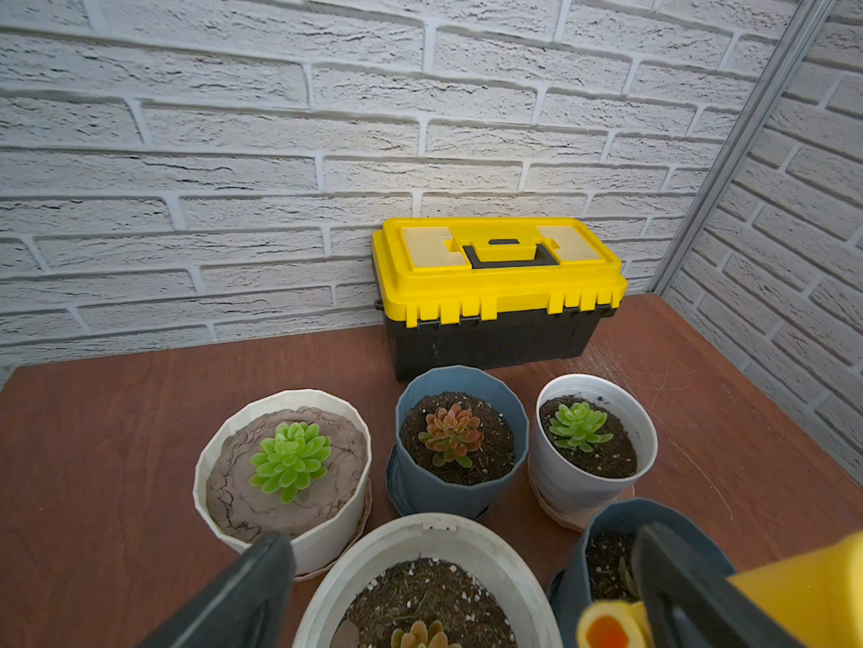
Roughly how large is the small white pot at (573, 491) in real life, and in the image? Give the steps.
Physical size ≈ 15.0 cm
Edges: (533, 479), (634, 398)
Size in the image = √((634 − 533)² + (479 − 398)²) = 129 px
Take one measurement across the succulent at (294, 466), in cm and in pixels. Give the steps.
Physical size ≈ 5.5 cm
Edges: (268, 438), (311, 483)
Size in the image = √((311 − 268)² + (483 − 438)²) = 62 px
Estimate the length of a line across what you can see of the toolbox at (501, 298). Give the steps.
Physical size ≈ 22.6 cm
Edges: (490, 218), (511, 364)
Size in the image = √((511 − 490)² + (364 − 218)²) = 148 px
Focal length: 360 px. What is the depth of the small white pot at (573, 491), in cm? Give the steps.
Distance from the camera = focal length × physical size ÷ size in the image = 360 × 15.0 ÷ 129 = 41.9 cm
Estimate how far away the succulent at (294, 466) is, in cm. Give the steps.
Distance from the camera = focal length × physical size ÷ size in the image = 360 × 5.5 ÷ 62 = 31.9 cm
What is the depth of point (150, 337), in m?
0.55
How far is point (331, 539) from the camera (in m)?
0.30
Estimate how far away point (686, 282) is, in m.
0.83
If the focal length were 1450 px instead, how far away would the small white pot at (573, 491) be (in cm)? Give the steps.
Distance from the camera = focal length × physical size ÷ size in the image = 1450 × 15.0 ÷ 129 = 168.6 cm
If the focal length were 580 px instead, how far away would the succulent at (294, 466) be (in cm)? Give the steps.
Distance from the camera = focal length × physical size ÷ size in the image = 580 × 5.5 ÷ 62 = 51.5 cm
